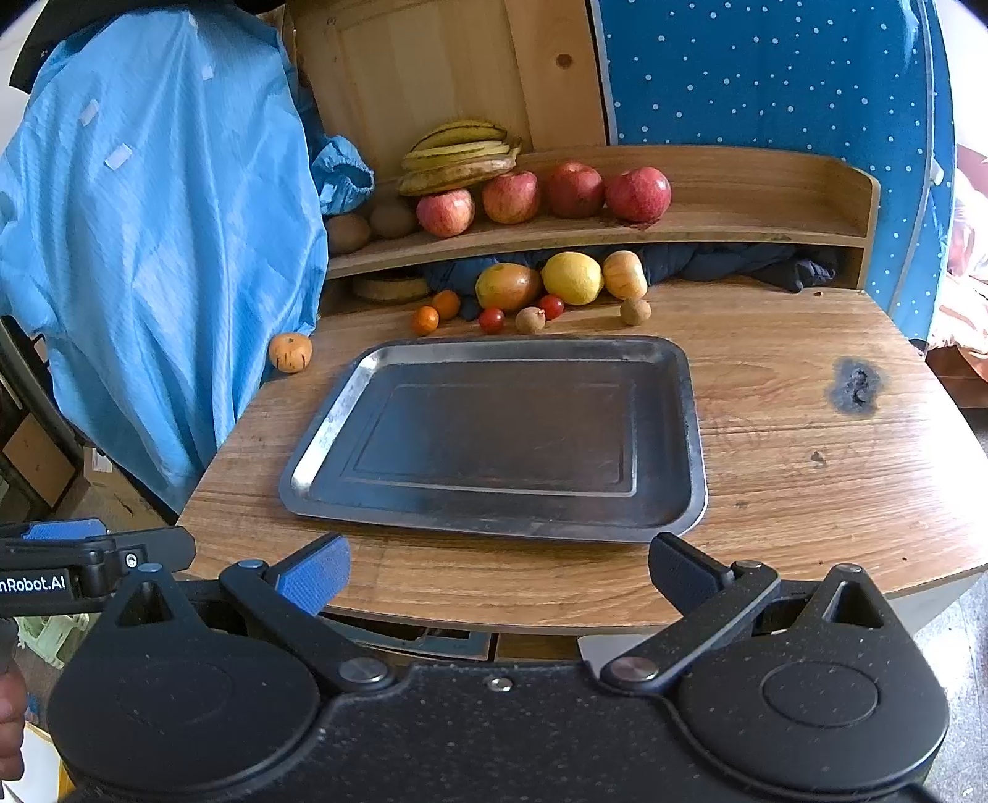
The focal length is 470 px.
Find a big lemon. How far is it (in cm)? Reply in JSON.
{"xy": [574, 277], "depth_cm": 42.1}
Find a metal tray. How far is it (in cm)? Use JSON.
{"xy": [543, 436], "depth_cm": 33.5}
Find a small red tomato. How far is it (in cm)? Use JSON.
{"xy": [492, 319], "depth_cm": 43.3}
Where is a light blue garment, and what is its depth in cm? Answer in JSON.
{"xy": [162, 235], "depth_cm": 32.3}
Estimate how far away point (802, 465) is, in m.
0.265
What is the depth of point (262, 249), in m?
0.433
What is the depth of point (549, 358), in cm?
39.4
